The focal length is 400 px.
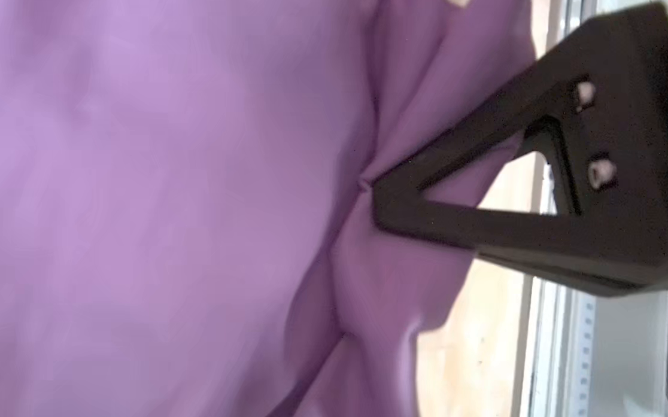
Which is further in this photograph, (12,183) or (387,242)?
(387,242)

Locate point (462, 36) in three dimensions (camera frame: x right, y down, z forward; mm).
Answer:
(38, -47, 120)

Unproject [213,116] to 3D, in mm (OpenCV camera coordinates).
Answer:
(-29, -20, 99)

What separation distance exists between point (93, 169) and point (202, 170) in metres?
0.02

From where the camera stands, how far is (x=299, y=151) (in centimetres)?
11.7

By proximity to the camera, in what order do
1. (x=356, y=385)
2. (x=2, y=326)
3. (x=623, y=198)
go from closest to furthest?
(x=2, y=326)
(x=623, y=198)
(x=356, y=385)

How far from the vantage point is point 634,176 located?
0.09 metres

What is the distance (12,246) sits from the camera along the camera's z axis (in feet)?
0.24

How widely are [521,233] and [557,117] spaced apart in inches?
1.33

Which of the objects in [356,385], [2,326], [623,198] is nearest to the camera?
[2,326]

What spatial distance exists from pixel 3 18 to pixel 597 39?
0.13m

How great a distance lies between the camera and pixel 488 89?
12.1cm

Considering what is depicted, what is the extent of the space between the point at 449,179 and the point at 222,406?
0.09 meters

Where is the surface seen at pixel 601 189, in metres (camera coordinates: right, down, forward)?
(0.066, -0.004, 0.098)

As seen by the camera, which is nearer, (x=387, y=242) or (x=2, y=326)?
(x=2, y=326)

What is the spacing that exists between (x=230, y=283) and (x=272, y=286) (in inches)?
0.49

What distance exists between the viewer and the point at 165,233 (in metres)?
0.09

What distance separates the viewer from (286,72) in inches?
4.53

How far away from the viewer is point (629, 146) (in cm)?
9.3

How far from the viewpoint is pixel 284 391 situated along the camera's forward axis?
109mm

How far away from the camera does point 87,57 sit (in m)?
0.08

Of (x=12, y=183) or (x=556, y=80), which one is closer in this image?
(x=12, y=183)

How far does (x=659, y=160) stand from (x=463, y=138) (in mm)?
46
